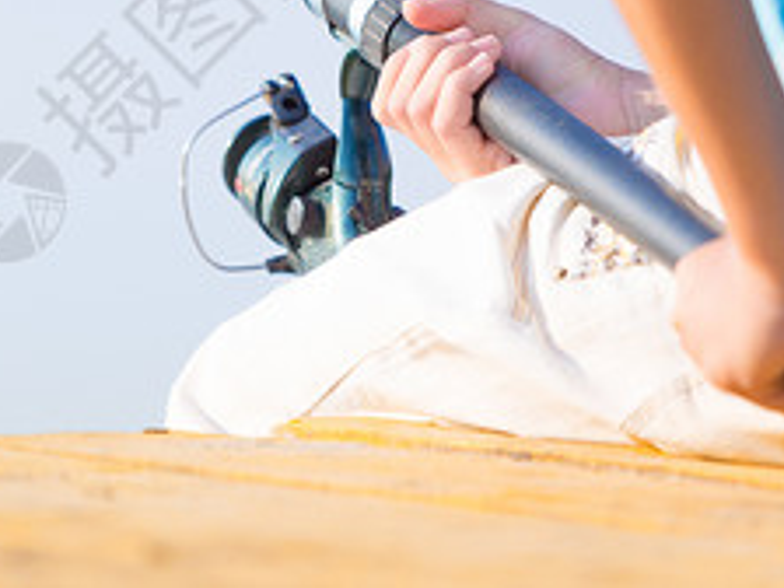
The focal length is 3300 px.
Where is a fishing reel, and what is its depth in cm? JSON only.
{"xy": [309, 169], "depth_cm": 140.9}
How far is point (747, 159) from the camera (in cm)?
85.8
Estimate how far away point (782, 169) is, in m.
0.862
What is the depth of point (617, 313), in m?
1.031
